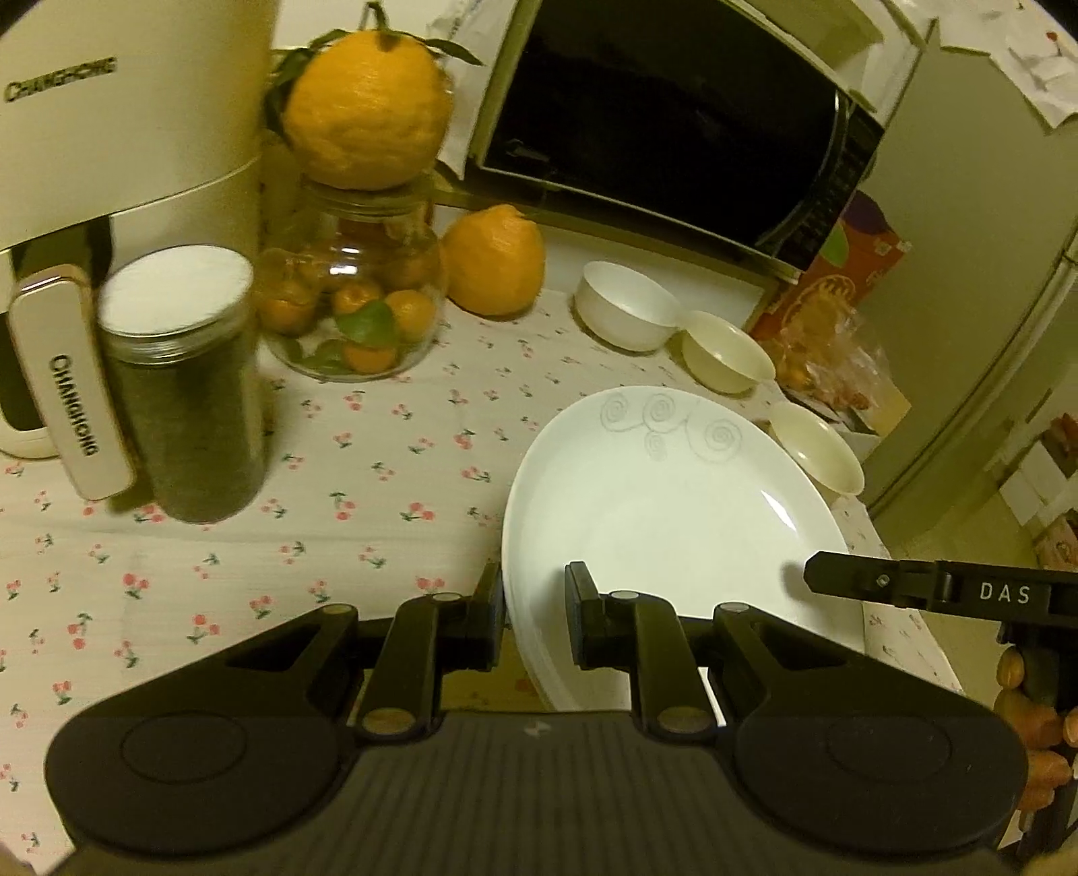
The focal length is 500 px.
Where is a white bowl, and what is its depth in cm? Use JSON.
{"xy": [604, 305], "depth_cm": 43.7}
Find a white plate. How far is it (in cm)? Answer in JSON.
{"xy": [675, 500], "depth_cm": 21.7}
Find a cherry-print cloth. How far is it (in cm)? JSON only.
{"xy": [379, 506], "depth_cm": 26.6}
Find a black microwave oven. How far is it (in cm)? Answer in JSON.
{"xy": [690, 114], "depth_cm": 36.8}
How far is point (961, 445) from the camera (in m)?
0.68
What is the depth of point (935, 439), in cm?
71.9
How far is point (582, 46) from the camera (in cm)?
30.6
